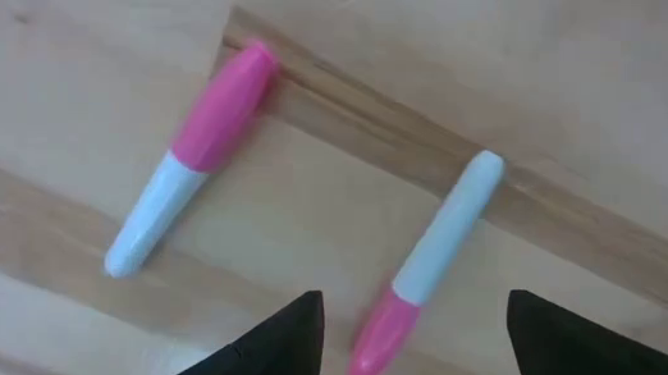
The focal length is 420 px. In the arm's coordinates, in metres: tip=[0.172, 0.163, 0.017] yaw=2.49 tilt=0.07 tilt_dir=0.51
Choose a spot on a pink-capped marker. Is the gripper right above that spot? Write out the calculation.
Pink-capped marker: pixel (219, 117)
Where the gripper would land: (412, 265)
Offset right in the picture ~ -0.051 m
Offset up in the picture ~ 0.045 m
Picture right, in the arm's axes = (cos(yaw), sin(yaw)) = (cos(2.49), sin(2.49)) = (-0.795, 0.606)
Picture up, in the arm's axes = (-sin(yaw), cos(yaw)) = (-0.606, -0.795)
Move = offset right * picture right + offset up * picture up = -0.051 * (-0.795, 0.606) + 0.045 * (-0.606, -0.795) = (0.013, -0.067) m
Target = tip + move = (0.172, 0.163) + (0.013, -0.067) = (0.185, 0.096) m
Length of the move = sqrt(0.013**2 + (-0.067)**2) = 0.068 m
Lined up (within 0.02 m)? 0.068 >= 0.02, so no
